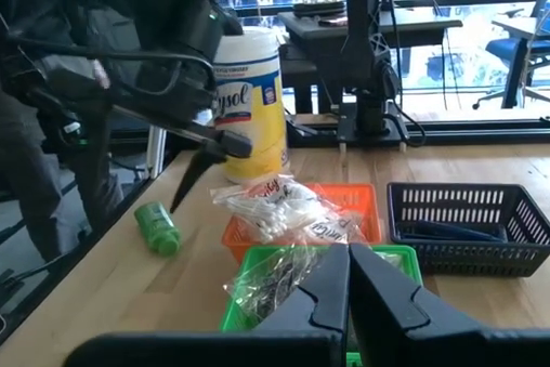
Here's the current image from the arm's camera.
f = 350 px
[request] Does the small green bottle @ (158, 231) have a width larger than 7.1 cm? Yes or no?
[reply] No.
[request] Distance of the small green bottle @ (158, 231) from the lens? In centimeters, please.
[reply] The small green bottle @ (158, 231) sits about 41 cm away.
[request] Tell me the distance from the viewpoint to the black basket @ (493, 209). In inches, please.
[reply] About 16 in.
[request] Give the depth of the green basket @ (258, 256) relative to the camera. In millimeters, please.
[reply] 321 mm from the camera.
